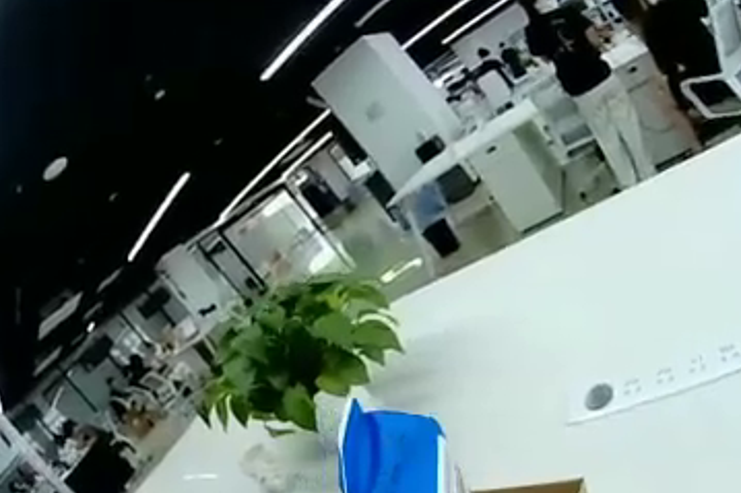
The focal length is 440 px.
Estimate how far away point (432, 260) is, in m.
4.040
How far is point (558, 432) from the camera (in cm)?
46.2
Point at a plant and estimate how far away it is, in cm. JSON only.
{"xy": [310, 339], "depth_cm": 69.8}
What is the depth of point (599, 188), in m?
2.763
